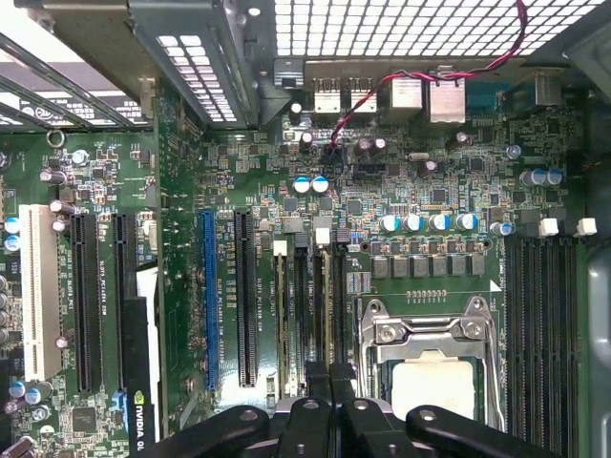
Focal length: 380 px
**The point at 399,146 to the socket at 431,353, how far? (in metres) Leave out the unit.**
0.111

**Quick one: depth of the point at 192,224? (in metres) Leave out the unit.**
0.165

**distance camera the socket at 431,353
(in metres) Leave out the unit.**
0.198

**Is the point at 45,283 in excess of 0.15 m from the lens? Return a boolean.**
true

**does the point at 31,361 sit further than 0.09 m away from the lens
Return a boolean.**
true

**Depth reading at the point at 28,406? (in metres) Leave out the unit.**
0.194

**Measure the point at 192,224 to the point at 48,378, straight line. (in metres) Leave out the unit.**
0.121

